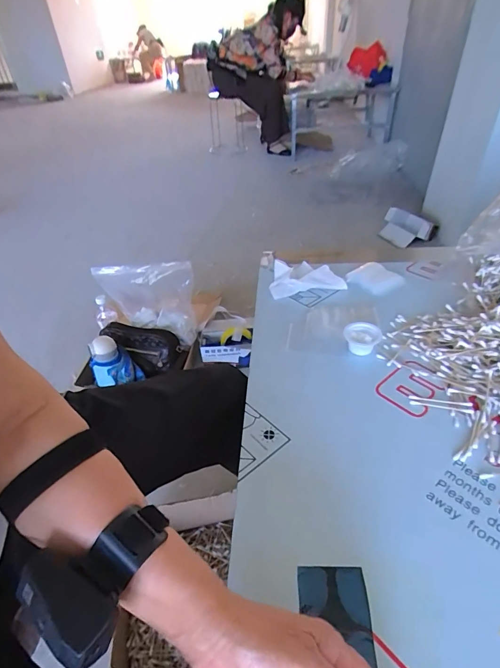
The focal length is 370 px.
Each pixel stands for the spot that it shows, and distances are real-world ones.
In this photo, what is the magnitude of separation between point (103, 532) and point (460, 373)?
1.525ft

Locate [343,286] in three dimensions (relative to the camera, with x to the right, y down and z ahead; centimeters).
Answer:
(17.3, -8.6, 69.1)

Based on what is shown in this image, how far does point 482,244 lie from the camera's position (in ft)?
1.905

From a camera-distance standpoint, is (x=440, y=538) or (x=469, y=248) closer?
(x=440, y=538)

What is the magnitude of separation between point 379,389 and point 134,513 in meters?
0.356

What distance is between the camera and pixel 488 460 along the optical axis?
1.330ft

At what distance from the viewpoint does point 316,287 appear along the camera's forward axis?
0.682m

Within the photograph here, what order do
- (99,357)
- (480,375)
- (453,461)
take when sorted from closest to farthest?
(453,461), (480,375), (99,357)

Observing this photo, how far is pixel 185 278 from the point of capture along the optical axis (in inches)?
42.59

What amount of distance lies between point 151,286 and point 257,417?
0.760m

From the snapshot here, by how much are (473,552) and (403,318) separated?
358 millimetres

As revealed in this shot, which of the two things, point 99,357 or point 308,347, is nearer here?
point 308,347

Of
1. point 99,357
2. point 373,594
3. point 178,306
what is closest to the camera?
point 373,594

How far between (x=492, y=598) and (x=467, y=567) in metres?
0.027

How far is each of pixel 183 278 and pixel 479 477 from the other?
87.8 centimetres

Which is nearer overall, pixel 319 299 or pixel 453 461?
pixel 453 461

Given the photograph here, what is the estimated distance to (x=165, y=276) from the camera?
1089 millimetres

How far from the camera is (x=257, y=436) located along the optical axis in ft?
1.492

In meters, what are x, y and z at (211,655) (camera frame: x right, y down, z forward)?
(-0.024, 0.203, 0.223)

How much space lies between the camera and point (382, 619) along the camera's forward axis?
0.989 feet

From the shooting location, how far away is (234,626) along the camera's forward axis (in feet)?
0.731

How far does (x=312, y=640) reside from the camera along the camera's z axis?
22.3cm

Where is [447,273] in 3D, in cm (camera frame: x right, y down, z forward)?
(36.5, -11.1, 69.3)
